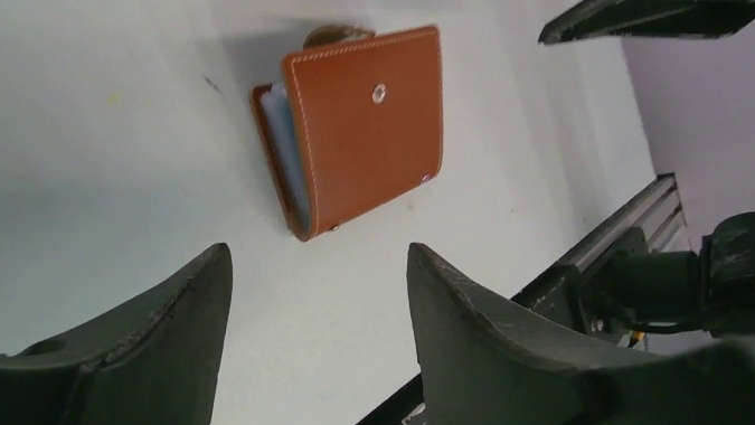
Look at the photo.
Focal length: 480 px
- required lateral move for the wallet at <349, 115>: right
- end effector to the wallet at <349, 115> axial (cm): 8.3
